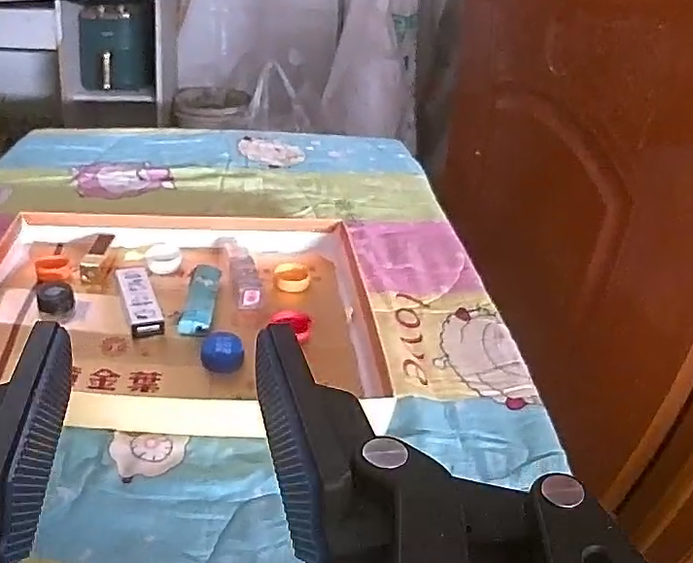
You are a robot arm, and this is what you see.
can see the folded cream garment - No
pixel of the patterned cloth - column 180, row 490
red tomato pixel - Red tomato not found
